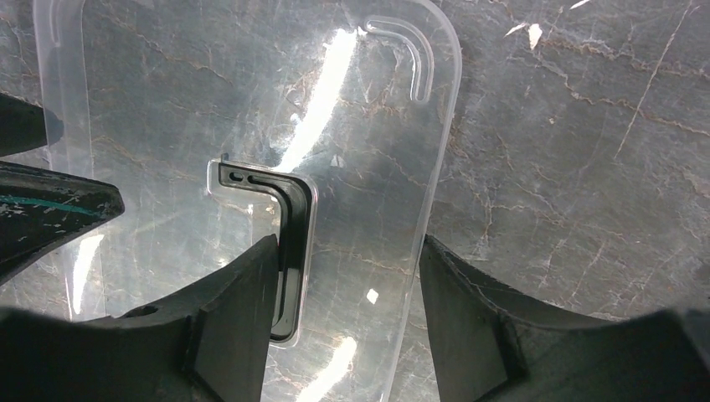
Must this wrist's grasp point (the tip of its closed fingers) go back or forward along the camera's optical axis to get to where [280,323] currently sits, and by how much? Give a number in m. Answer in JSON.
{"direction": "forward", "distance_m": 0.028}

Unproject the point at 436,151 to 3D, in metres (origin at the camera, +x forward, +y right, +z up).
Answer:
(0.147, 0.034, 0.021)

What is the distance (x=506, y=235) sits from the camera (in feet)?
0.496

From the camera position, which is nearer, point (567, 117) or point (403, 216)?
point (567, 117)

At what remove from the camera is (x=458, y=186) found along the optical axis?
149mm

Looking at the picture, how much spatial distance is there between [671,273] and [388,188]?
0.384 feet

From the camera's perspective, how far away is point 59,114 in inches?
7.02

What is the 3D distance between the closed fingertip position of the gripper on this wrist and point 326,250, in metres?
0.024

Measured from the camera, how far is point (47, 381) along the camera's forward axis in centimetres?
3.9

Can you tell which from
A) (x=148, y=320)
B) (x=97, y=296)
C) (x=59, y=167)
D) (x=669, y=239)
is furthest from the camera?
(x=97, y=296)

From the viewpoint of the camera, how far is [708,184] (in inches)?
5.16

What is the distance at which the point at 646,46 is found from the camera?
12.3 cm

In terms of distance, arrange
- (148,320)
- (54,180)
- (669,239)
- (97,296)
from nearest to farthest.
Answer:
1. (148,320)
2. (54,180)
3. (669,239)
4. (97,296)

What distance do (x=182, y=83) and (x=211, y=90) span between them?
0.014 m

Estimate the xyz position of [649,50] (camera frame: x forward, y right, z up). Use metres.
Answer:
(0.123, 0.102, 0.052)

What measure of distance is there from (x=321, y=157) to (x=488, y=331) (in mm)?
106

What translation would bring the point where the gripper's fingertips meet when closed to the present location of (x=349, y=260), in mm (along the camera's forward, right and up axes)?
(20, 0, -11)

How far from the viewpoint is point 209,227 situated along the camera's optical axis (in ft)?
0.589

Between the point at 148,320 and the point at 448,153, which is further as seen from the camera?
the point at 448,153

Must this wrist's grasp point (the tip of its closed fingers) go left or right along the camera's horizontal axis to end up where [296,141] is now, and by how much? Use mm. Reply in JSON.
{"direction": "left", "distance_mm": 23}

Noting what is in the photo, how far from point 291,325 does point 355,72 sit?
124 millimetres

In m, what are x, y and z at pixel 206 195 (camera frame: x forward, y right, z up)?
(0.175, -0.071, 0.003)

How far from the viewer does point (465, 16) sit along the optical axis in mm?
131

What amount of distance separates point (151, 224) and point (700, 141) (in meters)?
0.237

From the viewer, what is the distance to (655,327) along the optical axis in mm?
36

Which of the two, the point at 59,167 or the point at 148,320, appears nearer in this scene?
the point at 148,320

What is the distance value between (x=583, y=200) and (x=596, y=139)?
2.4 centimetres
